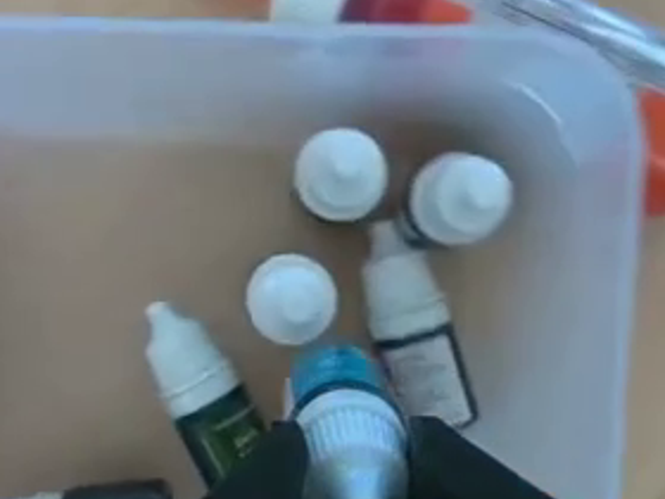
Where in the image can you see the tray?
[609, 241]

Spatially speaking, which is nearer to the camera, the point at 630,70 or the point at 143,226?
the point at 630,70

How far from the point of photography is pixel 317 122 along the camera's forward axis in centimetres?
18.3

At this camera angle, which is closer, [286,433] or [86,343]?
[286,433]

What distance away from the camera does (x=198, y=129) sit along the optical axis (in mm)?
183

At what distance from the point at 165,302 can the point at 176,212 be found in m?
0.023

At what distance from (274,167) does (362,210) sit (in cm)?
4.1

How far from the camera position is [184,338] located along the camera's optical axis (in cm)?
16.5

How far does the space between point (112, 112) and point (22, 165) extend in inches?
0.97

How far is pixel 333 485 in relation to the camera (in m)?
0.092

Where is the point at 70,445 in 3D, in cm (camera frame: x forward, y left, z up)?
(17.8, 6.4, -4.7)

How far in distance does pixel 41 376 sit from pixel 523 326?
0.117m

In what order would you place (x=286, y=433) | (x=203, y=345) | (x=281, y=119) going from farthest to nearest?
(x=281, y=119) > (x=203, y=345) > (x=286, y=433)

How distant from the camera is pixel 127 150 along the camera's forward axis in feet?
0.594

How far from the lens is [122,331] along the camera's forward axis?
0.180 m

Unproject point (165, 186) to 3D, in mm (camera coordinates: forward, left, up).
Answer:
(182, 40, 15)

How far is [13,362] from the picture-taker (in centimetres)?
17.7

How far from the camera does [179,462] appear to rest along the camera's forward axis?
180 mm
